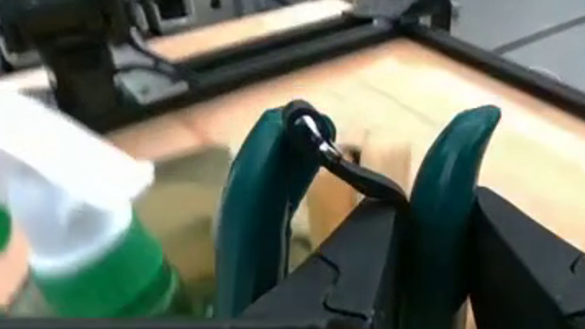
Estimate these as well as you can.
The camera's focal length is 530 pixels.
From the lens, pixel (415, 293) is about 9 centimetres away.
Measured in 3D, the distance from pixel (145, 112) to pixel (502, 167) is 33 centimetres.
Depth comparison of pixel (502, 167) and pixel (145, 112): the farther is pixel (145, 112).
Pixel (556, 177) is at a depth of 41 centimetres.
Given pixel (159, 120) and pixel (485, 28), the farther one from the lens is pixel (485, 28).
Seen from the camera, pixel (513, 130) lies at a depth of 47 centimetres.
